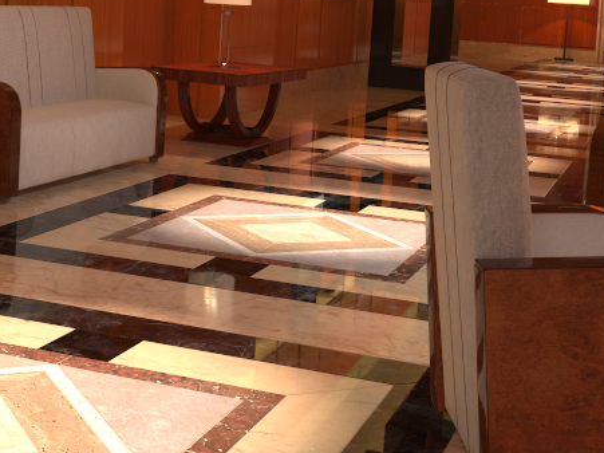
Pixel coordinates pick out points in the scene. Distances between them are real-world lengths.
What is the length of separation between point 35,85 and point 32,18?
1.25 feet

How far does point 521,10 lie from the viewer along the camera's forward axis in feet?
82.1

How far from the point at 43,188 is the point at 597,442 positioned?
4184 mm

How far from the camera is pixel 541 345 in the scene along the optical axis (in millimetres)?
2531

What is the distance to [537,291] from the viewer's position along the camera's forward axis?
8.23ft

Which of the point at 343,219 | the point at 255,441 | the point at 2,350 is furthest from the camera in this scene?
the point at 343,219

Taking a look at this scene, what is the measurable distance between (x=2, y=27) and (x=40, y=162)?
0.86m

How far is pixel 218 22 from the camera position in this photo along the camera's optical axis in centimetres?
974

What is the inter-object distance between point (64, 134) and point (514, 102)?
13.0ft

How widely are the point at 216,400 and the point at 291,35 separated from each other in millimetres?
8985

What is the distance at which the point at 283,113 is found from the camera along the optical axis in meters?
10.7

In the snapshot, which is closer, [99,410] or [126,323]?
[99,410]

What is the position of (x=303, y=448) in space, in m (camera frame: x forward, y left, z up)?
(3.01, 0.00, -0.54)

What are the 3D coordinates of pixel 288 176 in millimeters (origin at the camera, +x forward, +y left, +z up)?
(7173, 81, 304)

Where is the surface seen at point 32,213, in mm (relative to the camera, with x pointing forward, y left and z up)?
(5548, 1264, 58)

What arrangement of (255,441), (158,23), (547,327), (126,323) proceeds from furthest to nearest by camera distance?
1. (158,23)
2. (126,323)
3. (255,441)
4. (547,327)

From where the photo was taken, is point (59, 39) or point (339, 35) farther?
point (339, 35)

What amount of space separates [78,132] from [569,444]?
4168 millimetres

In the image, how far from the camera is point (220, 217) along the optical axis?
5771 millimetres

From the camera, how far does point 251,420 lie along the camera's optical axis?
3.16 meters

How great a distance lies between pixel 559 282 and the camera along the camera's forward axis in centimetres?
250

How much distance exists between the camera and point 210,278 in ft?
15.1

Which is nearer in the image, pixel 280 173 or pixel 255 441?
pixel 255 441
